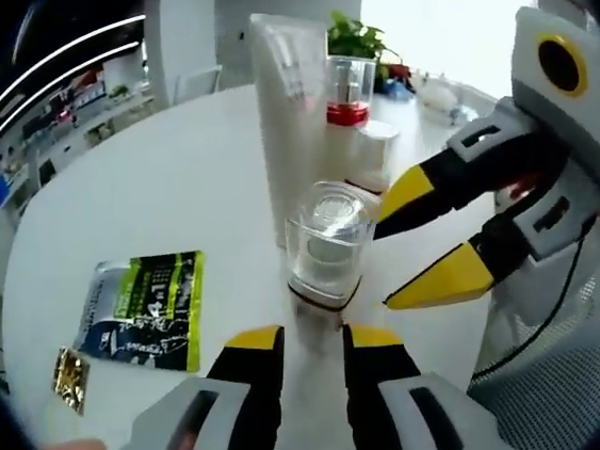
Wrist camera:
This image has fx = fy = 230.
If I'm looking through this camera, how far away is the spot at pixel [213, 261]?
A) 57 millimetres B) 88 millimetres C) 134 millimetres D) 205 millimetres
D

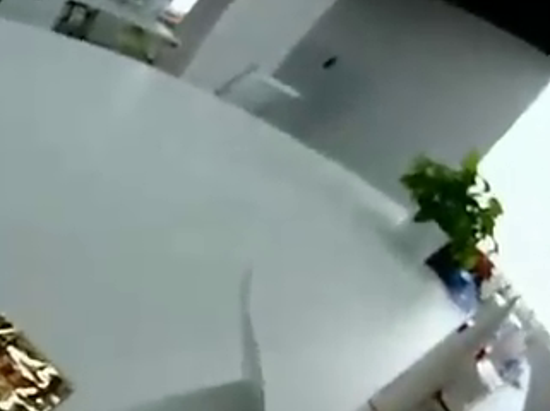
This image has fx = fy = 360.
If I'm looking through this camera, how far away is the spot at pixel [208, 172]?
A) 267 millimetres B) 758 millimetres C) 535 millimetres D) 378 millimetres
C

